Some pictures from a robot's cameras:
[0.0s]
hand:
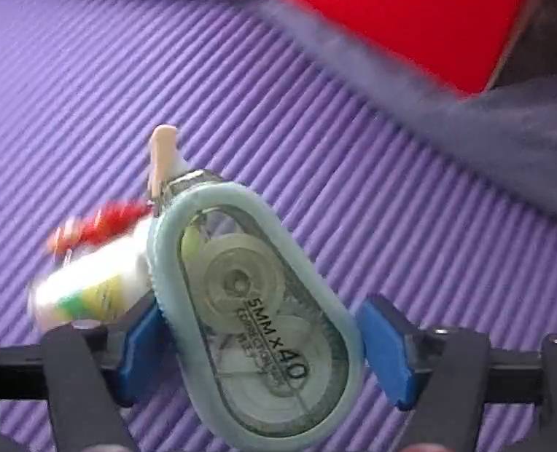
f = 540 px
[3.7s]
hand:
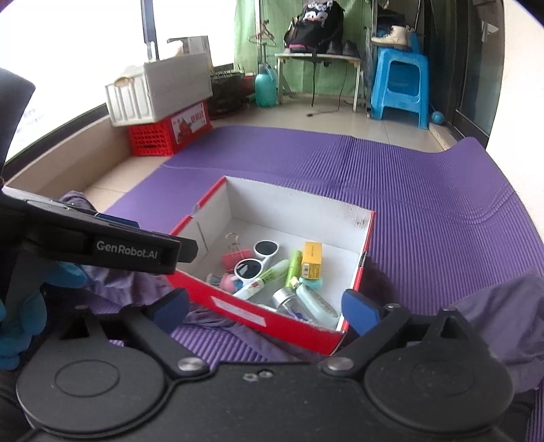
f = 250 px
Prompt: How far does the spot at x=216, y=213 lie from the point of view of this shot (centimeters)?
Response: 47.0 centimeters

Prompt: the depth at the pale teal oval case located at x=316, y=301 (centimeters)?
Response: 34.7 centimeters

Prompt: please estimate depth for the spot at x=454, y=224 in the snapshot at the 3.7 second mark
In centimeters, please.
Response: 51.9 centimeters

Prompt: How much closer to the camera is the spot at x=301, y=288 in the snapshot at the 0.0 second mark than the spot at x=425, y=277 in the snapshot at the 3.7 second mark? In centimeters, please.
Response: 28.5 centimeters

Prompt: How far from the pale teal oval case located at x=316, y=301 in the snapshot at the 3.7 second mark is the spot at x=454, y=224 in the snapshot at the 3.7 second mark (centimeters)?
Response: 45.6 centimeters

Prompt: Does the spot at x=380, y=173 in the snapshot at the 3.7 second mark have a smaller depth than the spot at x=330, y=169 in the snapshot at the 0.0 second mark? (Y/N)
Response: N

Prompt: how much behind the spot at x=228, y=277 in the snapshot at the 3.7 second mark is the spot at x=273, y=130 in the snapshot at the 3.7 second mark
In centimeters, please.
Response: 62.5 centimeters

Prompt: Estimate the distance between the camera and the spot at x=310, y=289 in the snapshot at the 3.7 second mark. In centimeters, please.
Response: 37.6 centimeters

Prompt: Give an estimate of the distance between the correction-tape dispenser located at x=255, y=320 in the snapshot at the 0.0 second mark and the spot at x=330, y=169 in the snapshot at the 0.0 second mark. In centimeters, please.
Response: 17.4 centimeters

